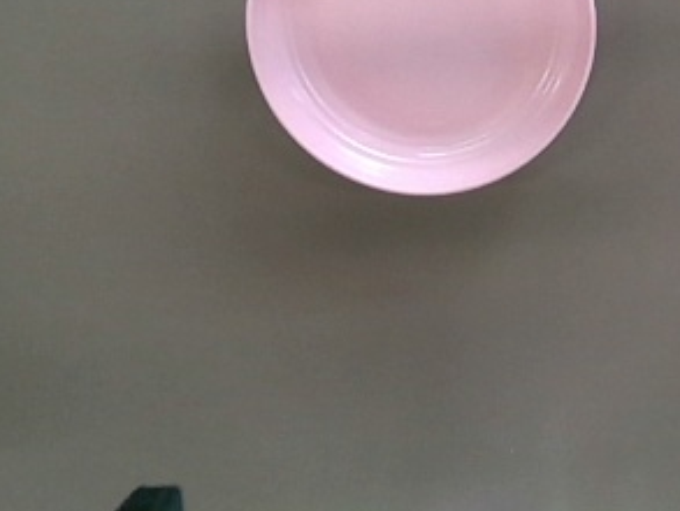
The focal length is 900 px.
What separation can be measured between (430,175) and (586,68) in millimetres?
116

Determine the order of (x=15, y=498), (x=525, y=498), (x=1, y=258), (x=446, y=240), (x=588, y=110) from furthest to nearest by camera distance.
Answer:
(x=15, y=498) → (x=525, y=498) → (x=1, y=258) → (x=446, y=240) → (x=588, y=110)

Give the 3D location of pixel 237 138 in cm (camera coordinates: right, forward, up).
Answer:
(-6.1, 57.0, 7.3)

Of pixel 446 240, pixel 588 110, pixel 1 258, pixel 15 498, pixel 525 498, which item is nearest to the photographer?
pixel 588 110

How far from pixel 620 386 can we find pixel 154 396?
0.322 m

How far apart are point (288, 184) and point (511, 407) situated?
0.726 feet

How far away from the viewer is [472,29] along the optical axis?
519mm

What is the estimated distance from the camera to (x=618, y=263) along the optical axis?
575mm

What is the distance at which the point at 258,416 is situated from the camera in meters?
0.660

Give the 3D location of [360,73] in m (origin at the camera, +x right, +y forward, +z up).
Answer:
(0.013, 0.540, 0.109)

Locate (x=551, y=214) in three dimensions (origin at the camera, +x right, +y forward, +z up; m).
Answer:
(0.135, 0.566, 0.026)

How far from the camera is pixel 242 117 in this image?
0.563 m

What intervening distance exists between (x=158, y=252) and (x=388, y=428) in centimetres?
19.9

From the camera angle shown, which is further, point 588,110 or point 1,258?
point 1,258

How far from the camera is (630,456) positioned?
25.24 inches

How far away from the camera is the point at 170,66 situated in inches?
21.82

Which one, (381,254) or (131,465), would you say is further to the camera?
(131,465)

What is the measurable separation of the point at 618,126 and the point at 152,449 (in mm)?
396

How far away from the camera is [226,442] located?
67.2 cm

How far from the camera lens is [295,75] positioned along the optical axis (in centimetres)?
54.1

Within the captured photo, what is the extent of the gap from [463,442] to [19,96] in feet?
1.208

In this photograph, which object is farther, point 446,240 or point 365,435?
point 365,435

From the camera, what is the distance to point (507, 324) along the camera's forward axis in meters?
0.605
